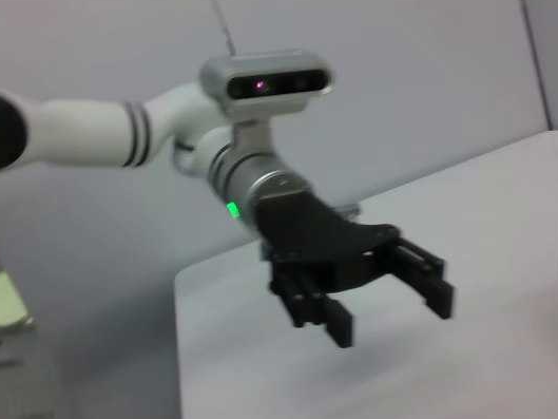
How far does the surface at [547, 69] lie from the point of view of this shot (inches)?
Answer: 35.5
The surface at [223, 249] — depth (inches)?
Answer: 36.1
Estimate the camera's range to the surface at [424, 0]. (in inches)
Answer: 34.2
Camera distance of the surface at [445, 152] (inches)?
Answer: 37.3
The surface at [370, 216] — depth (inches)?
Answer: 34.4
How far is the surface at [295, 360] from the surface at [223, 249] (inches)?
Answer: 13.0
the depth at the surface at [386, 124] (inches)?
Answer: 36.0
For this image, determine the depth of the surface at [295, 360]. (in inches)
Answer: 24.1
